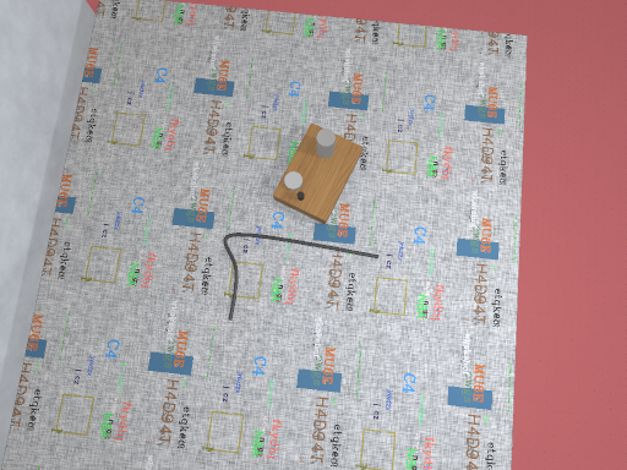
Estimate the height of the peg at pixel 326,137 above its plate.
6 centimetres
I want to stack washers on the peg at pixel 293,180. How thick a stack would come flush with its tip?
1 centimetre
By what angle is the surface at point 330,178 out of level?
0°
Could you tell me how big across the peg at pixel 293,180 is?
3 centimetres
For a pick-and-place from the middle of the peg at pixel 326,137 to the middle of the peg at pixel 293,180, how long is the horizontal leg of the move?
8 centimetres
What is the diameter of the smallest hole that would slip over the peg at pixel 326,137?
3 centimetres
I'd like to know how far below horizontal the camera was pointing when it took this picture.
80°
